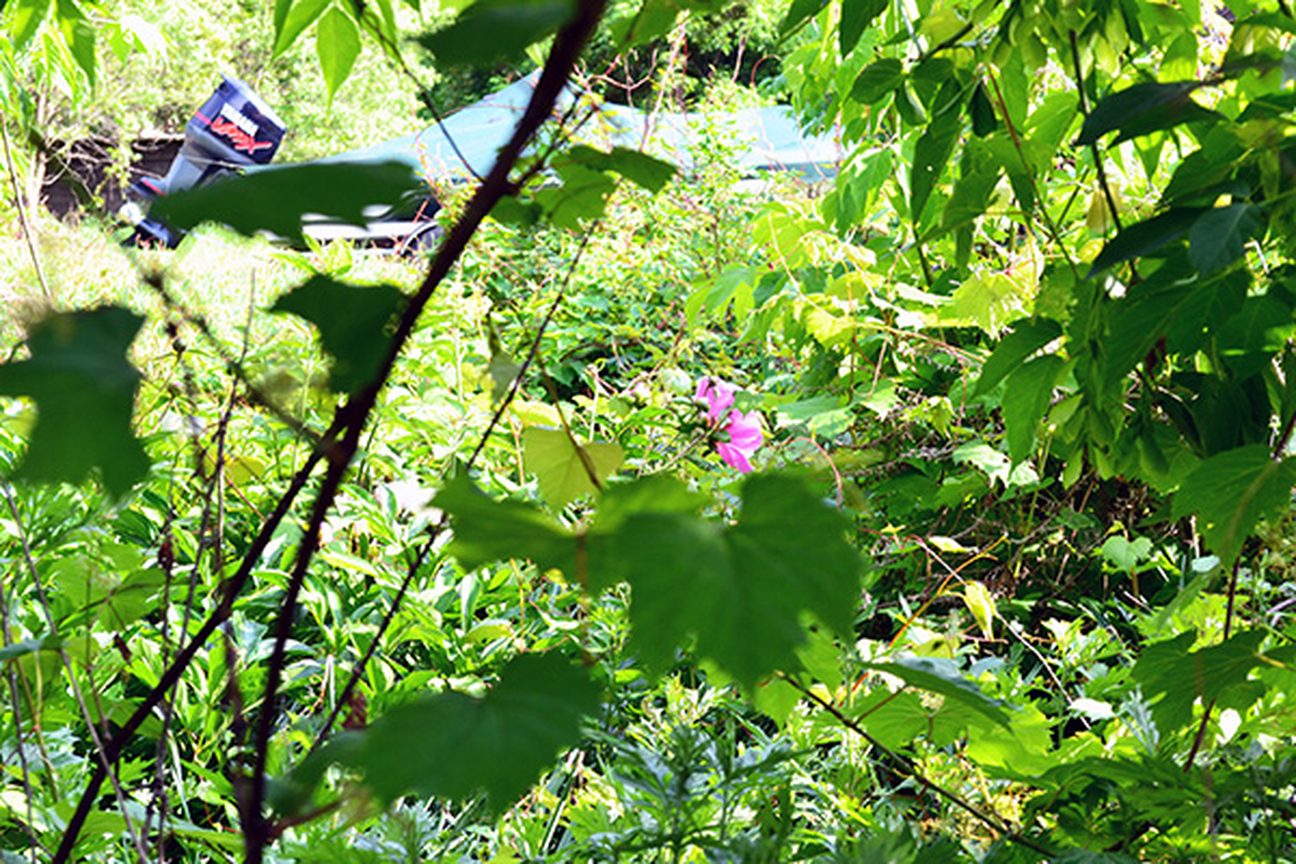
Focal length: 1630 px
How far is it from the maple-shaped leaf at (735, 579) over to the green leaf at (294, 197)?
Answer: 8.7 inches
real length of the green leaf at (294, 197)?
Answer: 4.2 inches
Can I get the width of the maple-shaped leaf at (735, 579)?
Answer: 3.8 inches
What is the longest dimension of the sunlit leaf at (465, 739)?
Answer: 4.9 inches
